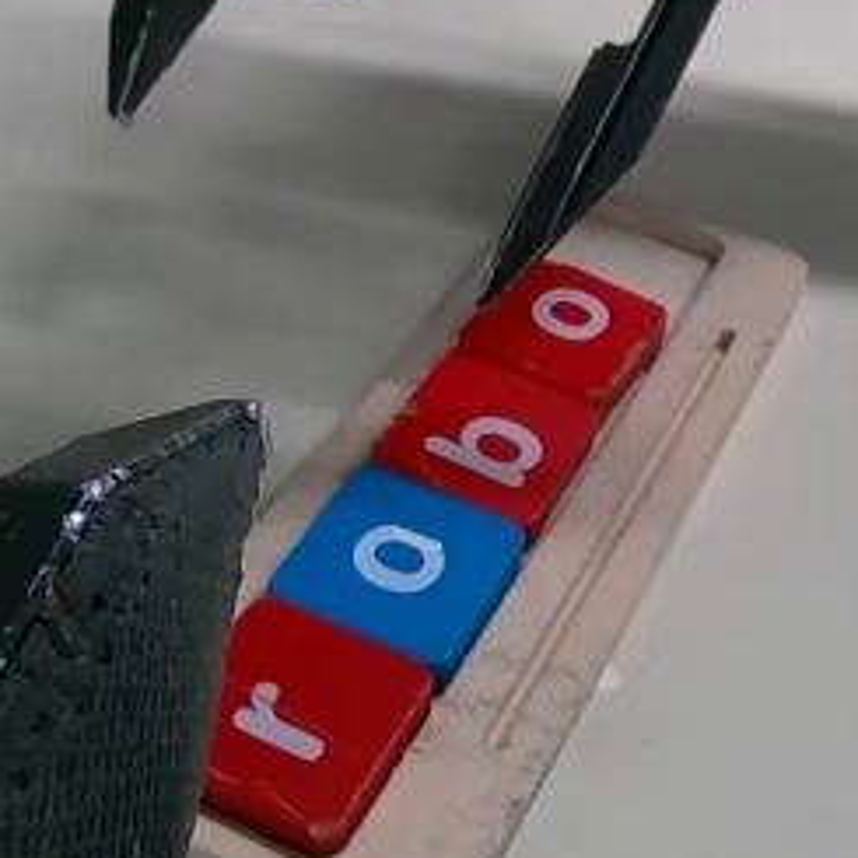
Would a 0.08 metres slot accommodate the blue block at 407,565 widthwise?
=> yes
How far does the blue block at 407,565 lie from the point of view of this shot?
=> approx. 229 millimetres
